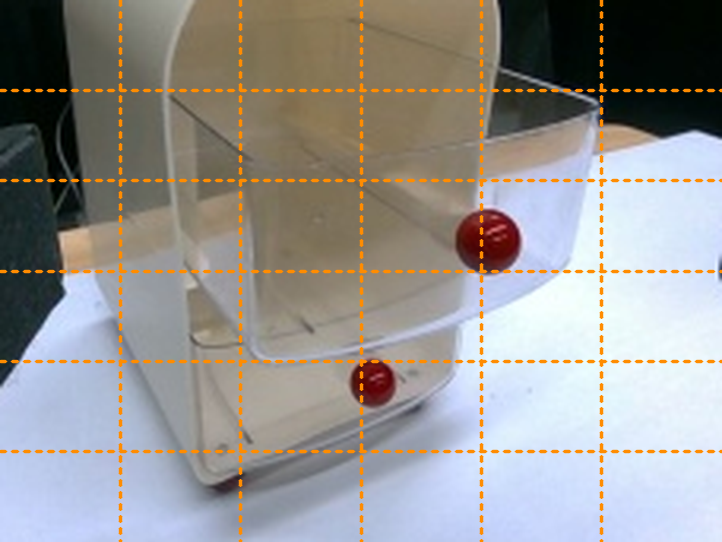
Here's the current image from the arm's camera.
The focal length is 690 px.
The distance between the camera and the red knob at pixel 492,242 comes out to 178 millimeters.
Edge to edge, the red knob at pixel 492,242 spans 16 millimeters.
